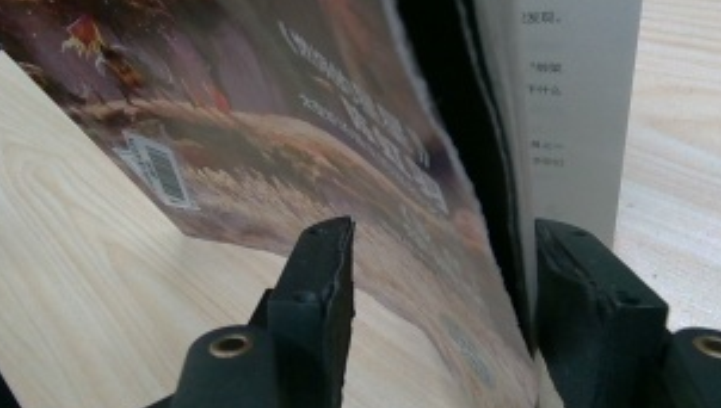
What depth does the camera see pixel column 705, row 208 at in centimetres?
Close to 17.7cm.
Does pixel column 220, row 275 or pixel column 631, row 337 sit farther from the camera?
Farther: pixel column 220, row 275
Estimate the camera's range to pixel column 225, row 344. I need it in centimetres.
Around 7.0cm.
